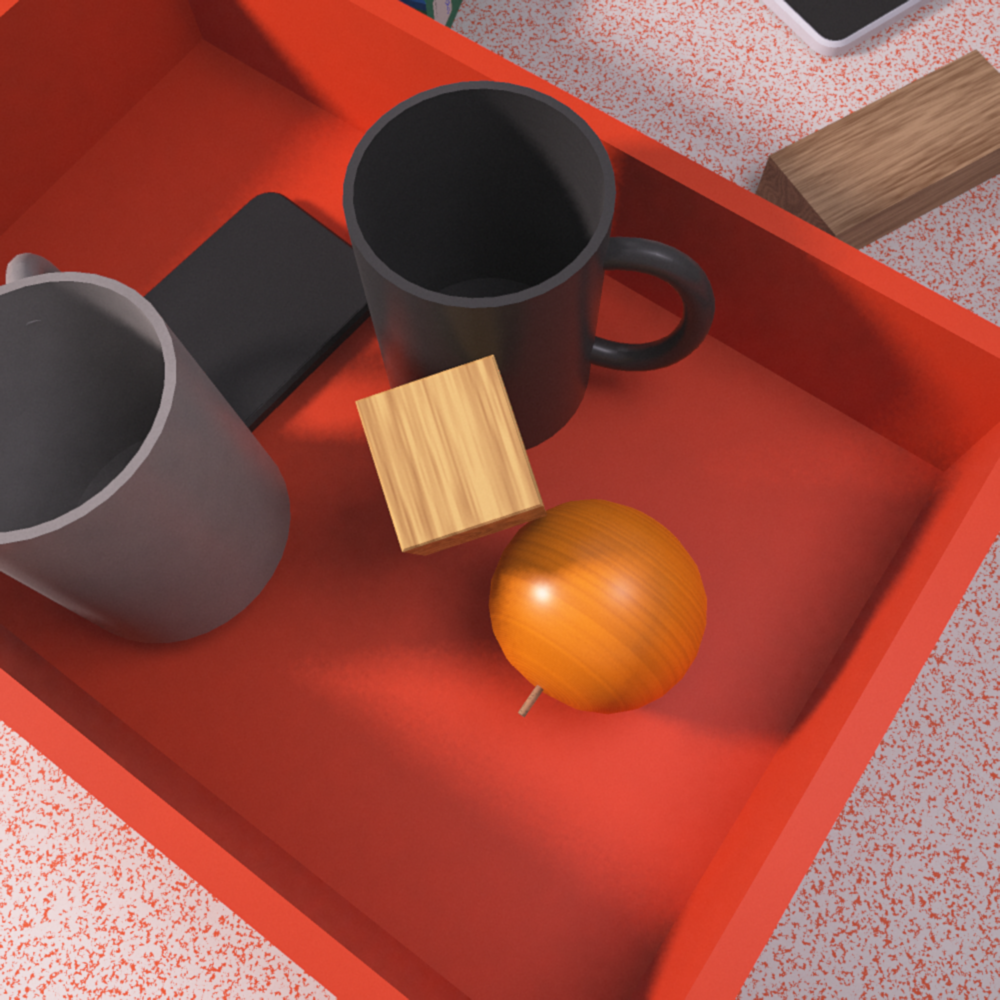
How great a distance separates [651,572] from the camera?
0.28m

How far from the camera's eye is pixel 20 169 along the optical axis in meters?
0.39

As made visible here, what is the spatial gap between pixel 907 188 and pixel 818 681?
19.2 cm

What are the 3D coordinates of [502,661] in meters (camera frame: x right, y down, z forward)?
(0.001, 0.056, 0.338)

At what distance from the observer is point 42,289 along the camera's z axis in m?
0.28

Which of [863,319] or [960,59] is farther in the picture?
[960,59]

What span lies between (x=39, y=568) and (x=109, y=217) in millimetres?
201

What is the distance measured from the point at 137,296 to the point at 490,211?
5.20 inches

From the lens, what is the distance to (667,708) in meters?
0.33

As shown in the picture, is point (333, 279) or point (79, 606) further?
point (333, 279)

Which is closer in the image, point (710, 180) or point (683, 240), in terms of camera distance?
point (710, 180)

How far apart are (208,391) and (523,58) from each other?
9.52 inches

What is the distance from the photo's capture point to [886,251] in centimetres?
39.5

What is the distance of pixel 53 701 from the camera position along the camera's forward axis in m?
0.28

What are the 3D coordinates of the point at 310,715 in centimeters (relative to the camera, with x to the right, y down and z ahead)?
(-6.4, 7.3, 33.2)

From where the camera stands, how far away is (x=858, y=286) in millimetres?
306

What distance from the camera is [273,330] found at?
37.4 centimetres
